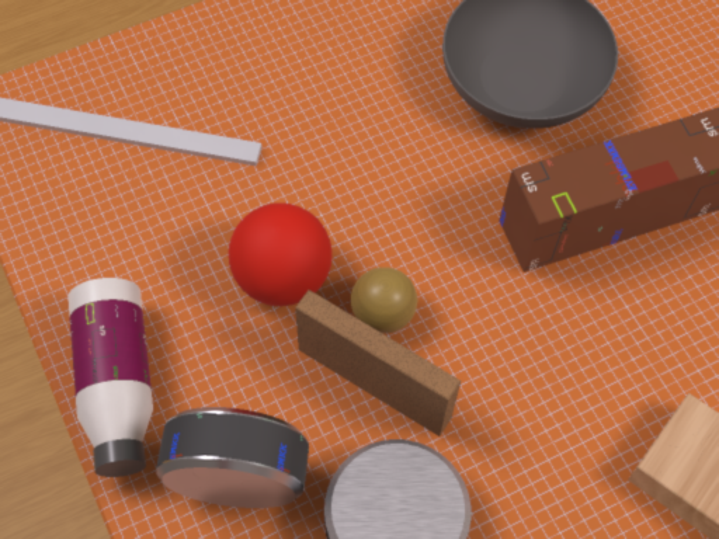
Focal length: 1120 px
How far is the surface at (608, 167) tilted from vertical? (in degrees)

90 degrees

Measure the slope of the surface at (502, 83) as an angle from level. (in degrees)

0 degrees

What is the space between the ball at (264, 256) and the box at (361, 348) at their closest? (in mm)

12 millimetres

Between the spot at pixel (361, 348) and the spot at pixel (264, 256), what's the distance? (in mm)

86 millimetres

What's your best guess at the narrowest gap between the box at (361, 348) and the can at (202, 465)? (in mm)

58 millimetres

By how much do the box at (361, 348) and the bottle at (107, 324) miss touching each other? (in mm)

94 millimetres

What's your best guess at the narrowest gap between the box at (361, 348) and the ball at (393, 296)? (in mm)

16 millimetres

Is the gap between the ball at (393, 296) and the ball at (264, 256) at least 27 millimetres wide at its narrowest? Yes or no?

no

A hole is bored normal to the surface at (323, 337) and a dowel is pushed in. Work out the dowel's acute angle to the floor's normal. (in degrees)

90 degrees

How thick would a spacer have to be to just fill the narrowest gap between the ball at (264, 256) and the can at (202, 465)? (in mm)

90 millimetres

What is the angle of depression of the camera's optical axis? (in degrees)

63 degrees

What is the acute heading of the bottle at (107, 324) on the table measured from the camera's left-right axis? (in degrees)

80 degrees

